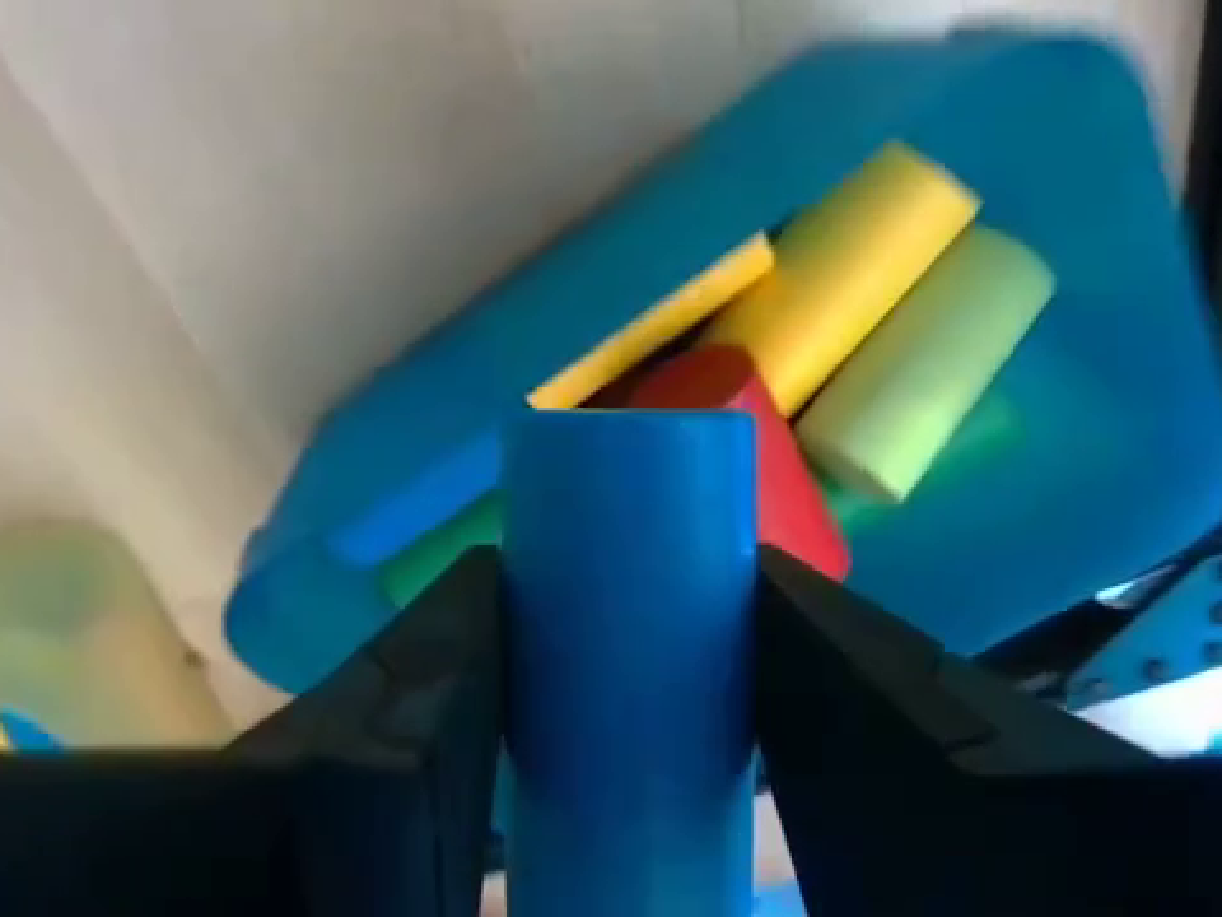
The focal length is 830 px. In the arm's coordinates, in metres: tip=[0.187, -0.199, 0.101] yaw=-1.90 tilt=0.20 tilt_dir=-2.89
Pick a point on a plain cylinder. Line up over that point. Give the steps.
Plain cylinder: pixel (630, 487)
Going straight down, the gripper lands at: (613, 599)
Error right in the picture ≈ -0.003 m
Error up in the picture ≈ 0.027 m
Picture right, in the arm's axes = (cos(yaw), sin(yaw)) = (cos(-1.90), sin(-1.90)) = (-0.323, -0.946)
Picture up, in the arm's axes = (-sin(yaw), cos(yaw)) = (0.946, -0.323)
Move = error right * picture right + error up * picture up = -0.003 * (-0.323, -0.946) + 0.027 * (0.946, -0.323) = (0.027, -0.006) m
New position = tip + move = (0.187, -0.199) + (0.027, -0.006) = (0.214, -0.205) m
Distance to move = sqrt(0.027^2 + (-0.006)^2) = 0.028 m
Lined up already (within 0.02 m)? 0.028 >= 0.02, so no
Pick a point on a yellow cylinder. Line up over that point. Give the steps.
Yellow cylinder: pixel (879, 421)
Going straight down, the gripper lands at: (613, 599)
Error right in the picture ≈ 0.073 m
Error up in the picture ≈ -0.012 m (as if seen from straight overhead; perspective puts the point's pixel above the landing spot)
Picture right, in the arm's axes = (cos(yaw), sin(yaw)) = (cos(-1.90), sin(-1.90)) = (-0.323, -0.946)
Picture up, in the arm's axes = (-sin(yaw), cos(yaw)) = (0.946, -0.323)
Move = error right * picture right + error up * picture up = 0.073 * (-0.323, -0.946) + (-0.012) * (0.946, -0.323) = (-0.035, -0.065) m
New position = tip + move = (0.187, -0.199) + (-0.035, -0.065) = (0.152, -0.264) m
Distance to move = sqrt((-0.035)^2 + (-0.065)^2) = 0.074 m
Lined up already (within 0.02 m)? 0.074 >= 0.02, so no
